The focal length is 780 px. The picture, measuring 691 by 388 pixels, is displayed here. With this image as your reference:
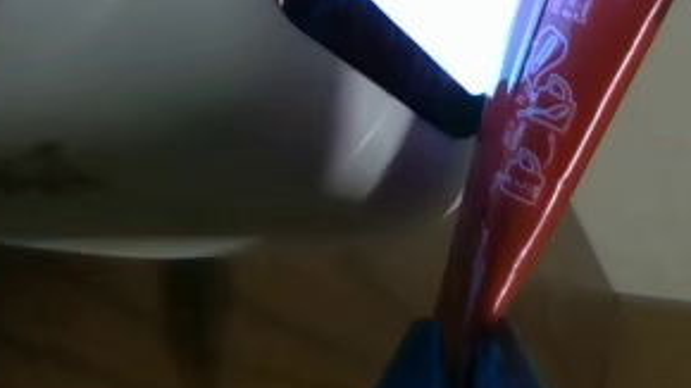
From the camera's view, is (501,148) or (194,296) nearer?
(501,148)

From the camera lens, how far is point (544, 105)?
8.7cm

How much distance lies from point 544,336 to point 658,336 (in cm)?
33.5

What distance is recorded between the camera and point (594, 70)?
0.282 ft

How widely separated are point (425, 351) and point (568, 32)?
0.039m

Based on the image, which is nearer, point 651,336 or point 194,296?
point 194,296

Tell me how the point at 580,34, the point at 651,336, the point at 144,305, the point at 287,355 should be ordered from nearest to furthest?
the point at 580,34, the point at 144,305, the point at 287,355, the point at 651,336

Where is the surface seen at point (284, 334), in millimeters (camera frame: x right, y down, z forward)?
(-14, 35, 204)

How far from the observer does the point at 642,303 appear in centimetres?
78.9

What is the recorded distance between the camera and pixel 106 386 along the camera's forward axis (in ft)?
0.485

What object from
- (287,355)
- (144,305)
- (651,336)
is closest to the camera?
(144,305)

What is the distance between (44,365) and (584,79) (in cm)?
9.8

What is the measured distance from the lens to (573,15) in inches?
3.40

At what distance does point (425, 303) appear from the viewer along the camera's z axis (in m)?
0.296

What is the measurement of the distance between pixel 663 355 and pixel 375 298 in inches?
24.12

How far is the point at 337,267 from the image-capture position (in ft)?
0.743

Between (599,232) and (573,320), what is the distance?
0.072 meters

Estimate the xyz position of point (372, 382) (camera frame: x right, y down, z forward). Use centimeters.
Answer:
(1.0, 6.0, 25.9)

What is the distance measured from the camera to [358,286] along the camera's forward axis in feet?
0.794

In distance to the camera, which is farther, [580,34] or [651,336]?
[651,336]

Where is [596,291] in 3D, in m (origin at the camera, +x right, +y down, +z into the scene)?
(0.232, 0.090, 0.702)

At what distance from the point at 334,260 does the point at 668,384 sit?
0.647 meters

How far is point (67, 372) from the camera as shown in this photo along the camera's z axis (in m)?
0.139
